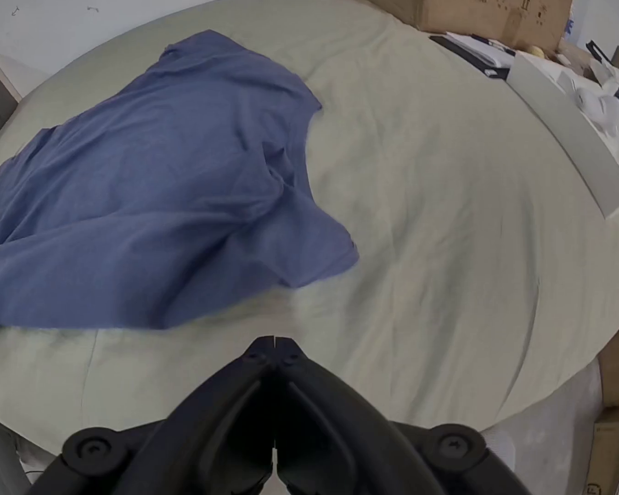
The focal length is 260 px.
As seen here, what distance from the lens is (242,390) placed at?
0.232 ft

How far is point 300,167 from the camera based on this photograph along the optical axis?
0.220 meters

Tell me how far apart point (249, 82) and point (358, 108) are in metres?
0.135

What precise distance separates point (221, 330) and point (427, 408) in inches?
5.78

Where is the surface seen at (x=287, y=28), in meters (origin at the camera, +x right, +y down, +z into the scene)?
(-0.025, -0.409, 0.376)

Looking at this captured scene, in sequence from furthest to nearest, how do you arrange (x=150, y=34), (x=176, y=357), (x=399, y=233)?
1. (x=150, y=34)
2. (x=399, y=233)
3. (x=176, y=357)

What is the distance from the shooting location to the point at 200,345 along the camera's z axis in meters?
0.159

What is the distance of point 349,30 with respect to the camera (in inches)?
14.30

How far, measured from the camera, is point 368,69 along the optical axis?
295mm

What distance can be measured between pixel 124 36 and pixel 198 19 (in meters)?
0.364

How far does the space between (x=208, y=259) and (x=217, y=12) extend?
74.2cm

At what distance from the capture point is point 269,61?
0.286 meters

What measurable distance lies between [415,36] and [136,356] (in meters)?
0.615

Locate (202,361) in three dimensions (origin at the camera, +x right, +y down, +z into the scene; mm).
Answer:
(-69, 78, 155)

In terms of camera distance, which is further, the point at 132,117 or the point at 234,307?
the point at 132,117

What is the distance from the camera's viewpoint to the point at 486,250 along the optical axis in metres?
0.185

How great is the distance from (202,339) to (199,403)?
0.110 m

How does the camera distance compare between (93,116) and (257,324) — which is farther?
(93,116)

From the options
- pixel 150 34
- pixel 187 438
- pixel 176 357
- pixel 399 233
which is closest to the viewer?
pixel 187 438

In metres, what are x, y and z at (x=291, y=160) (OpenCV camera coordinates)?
(-0.015, -0.077, 0.223)

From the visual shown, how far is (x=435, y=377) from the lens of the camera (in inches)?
5.86

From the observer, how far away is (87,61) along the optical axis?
0.485 meters

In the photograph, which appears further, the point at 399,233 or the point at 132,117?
the point at 132,117
